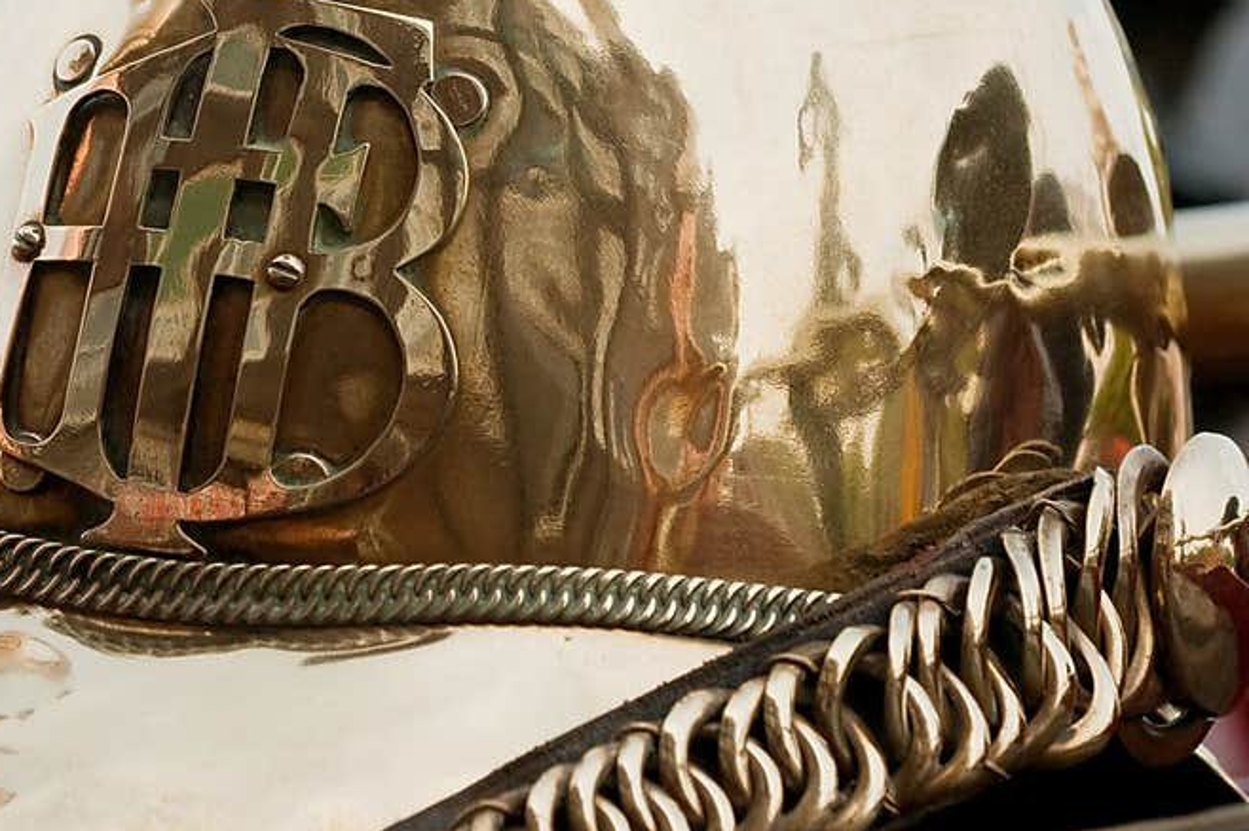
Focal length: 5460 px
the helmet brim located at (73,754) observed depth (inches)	32
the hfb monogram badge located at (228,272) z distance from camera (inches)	33
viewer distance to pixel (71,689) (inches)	32
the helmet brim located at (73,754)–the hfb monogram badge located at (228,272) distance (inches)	3
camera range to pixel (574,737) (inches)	31
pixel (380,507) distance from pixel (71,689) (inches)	2
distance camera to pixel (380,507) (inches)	32
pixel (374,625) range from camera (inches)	32
